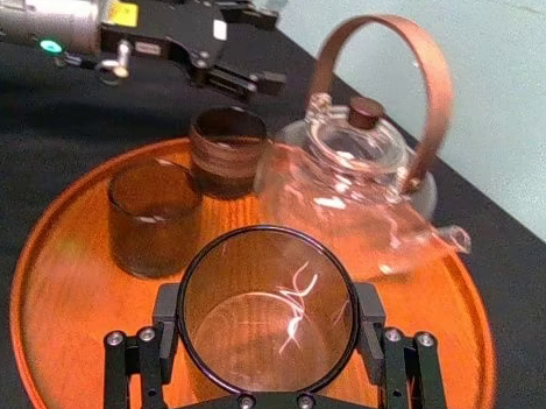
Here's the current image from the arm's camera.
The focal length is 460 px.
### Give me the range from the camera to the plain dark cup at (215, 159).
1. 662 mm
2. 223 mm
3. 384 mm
3

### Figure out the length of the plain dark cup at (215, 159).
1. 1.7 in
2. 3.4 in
2

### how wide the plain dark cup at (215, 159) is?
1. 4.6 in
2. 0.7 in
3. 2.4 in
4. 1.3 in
3

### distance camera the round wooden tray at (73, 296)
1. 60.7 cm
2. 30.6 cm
2

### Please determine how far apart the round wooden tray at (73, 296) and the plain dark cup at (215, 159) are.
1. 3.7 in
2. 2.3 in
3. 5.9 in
3

